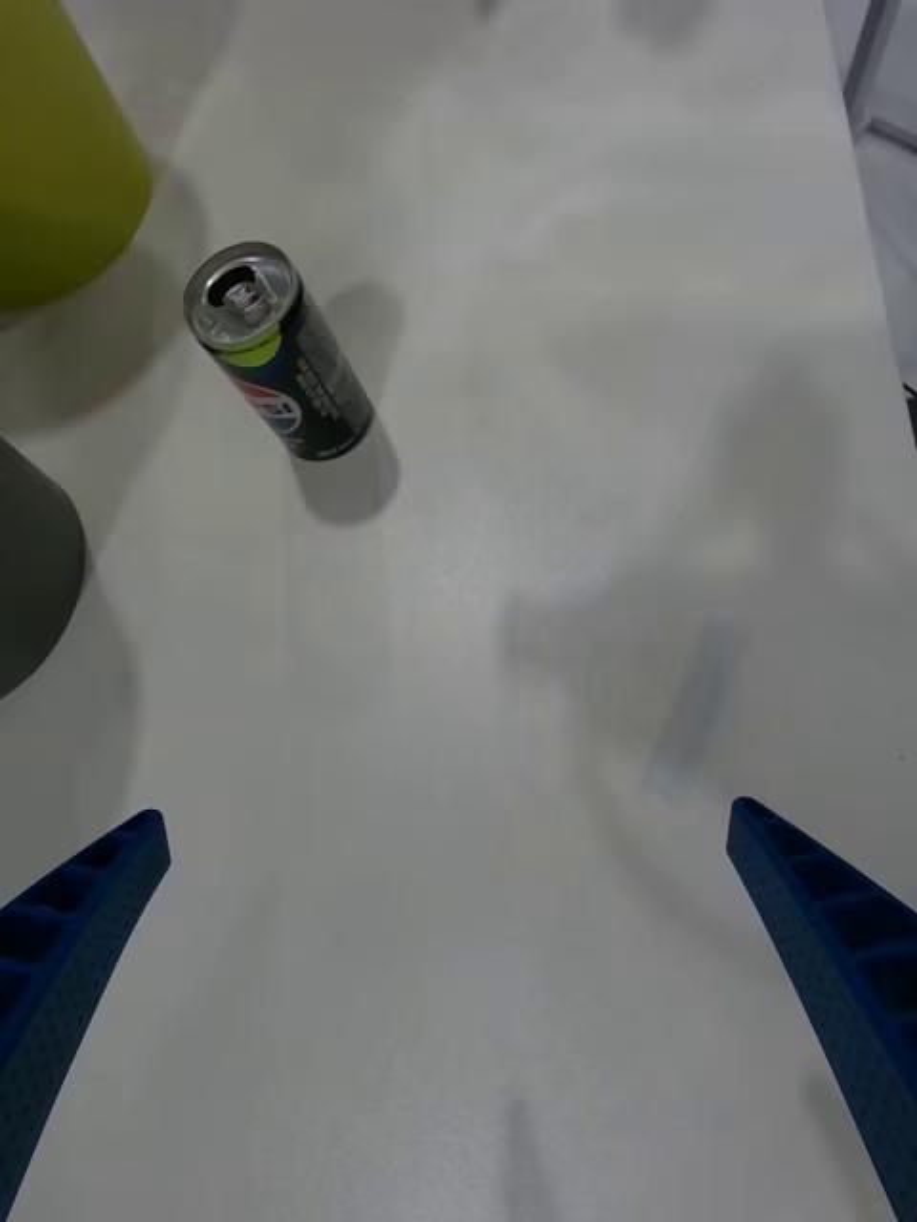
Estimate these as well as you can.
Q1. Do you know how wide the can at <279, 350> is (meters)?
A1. 0.049 m.

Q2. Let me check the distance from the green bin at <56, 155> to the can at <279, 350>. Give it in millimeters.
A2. 227 mm.

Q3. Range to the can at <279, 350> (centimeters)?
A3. 31.8 cm.

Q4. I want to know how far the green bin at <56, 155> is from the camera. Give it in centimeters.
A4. 41.4 cm.

